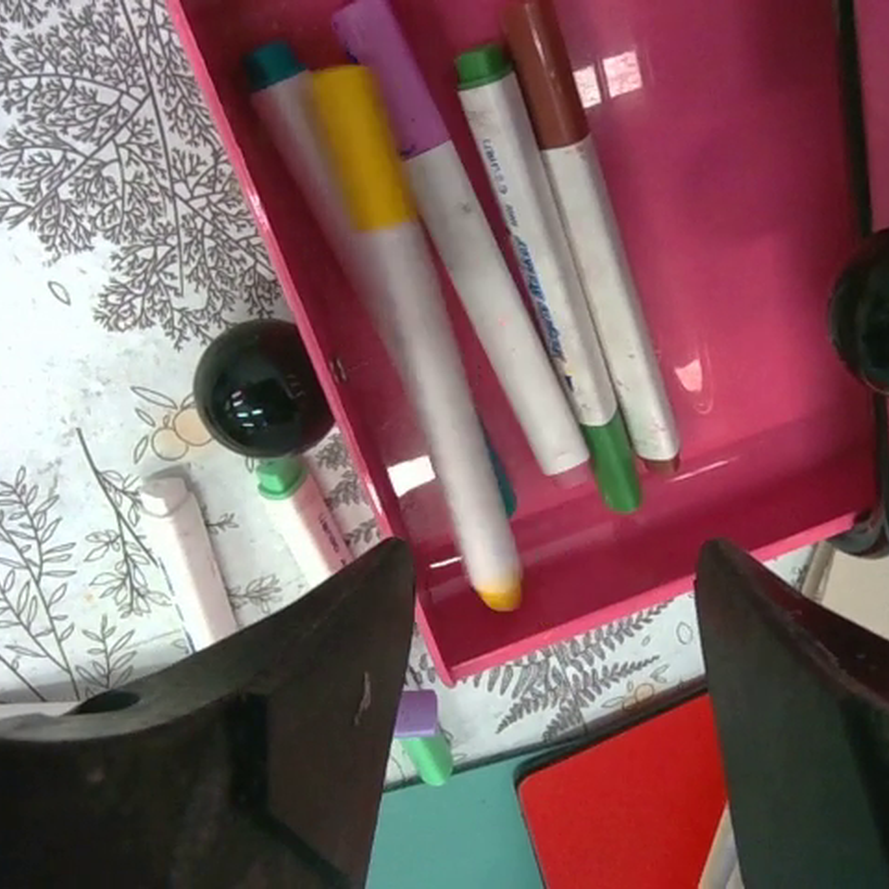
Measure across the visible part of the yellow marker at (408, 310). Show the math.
Real span ≈ 12.7 cm
Edge pixels: (338, 68), (495, 608)
Span in the image = √((495 − 338)² + (608 − 68)²) = 562 px
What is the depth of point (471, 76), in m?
0.17
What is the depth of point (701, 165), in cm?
20.0
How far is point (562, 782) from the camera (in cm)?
27.8
